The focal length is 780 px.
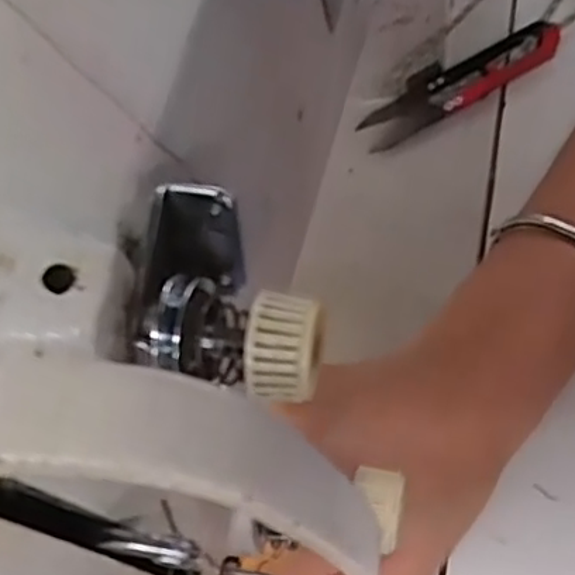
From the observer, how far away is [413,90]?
0.39 metres

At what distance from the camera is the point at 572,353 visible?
27.6cm

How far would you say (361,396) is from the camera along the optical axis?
0.26 meters

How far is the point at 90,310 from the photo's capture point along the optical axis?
10.4 centimetres

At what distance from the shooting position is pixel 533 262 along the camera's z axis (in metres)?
0.29

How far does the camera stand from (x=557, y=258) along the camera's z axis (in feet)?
0.93

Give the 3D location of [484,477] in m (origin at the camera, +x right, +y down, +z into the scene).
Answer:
(0.067, 0.064, 0.257)

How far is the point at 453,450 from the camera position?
251mm

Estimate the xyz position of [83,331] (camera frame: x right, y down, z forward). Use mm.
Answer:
(-25, 6, 103)

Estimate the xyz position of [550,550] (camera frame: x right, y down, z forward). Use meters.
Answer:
(0.103, 0.101, 0.284)

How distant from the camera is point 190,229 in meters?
0.12

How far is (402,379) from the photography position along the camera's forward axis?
265 mm
